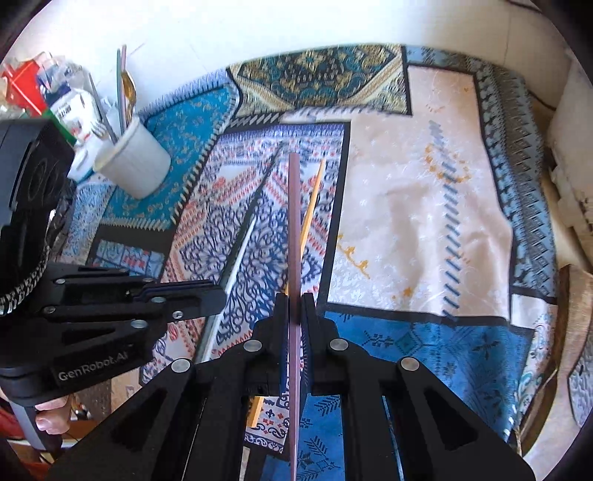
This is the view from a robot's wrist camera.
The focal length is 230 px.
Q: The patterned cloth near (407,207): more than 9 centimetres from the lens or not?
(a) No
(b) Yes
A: (b)
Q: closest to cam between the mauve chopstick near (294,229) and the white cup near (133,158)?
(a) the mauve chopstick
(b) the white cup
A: (a)
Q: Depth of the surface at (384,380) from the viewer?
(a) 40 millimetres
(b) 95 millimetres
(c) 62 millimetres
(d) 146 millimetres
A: (c)
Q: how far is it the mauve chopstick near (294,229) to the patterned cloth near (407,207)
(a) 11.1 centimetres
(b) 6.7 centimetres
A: (a)
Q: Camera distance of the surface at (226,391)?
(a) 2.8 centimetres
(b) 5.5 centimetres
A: (b)
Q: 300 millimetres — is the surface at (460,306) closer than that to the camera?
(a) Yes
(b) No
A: (a)
